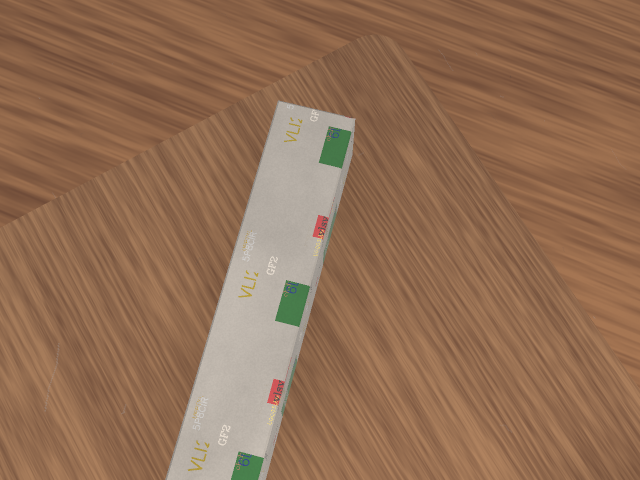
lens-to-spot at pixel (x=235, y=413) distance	17.0 inches
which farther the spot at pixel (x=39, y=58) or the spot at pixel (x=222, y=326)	The spot at pixel (x=39, y=58)
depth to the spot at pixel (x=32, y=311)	19.5 inches
